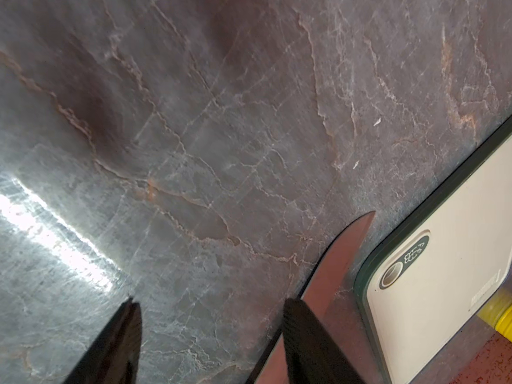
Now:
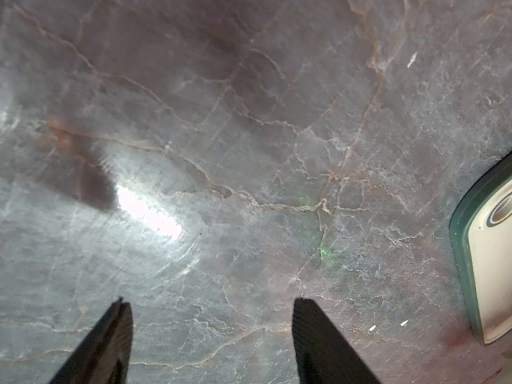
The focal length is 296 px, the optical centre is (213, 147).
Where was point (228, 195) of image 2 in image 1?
[237, 243]
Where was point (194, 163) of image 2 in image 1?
[222, 217]
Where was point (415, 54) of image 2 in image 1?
[357, 161]
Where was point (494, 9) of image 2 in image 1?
[400, 141]
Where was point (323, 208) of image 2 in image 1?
[293, 260]
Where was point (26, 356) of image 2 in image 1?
[54, 375]
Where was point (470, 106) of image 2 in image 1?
[386, 197]
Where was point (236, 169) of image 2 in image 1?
[246, 225]
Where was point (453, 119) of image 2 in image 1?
[376, 204]
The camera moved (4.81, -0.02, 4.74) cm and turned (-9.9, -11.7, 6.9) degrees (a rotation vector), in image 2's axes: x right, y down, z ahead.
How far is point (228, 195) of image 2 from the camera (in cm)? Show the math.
Match in image 1: (237, 243)
Lens distortion: small, but non-square pixels can throw off triangulation
Depth ≈ 12.7 cm
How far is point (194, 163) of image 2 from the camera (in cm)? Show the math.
Match in image 1: (222, 217)
Lens distortion: small
Corrected for the turn = (222, 217) rotated by (9.9, 11.7, -6.9) degrees = (288, 161)
Disparity in x = 288 - 194 = 94 px
Pixels from centre = 288 - 213 = 75 px
Depth = (focal length * move right - pixels from centre * move ahead) / disparity = (296 * 4.81 - 75 * 4.74) / 94 = (1423.76 - 355.5) / 94 = 1068.26 / 94 = 11.4 cm
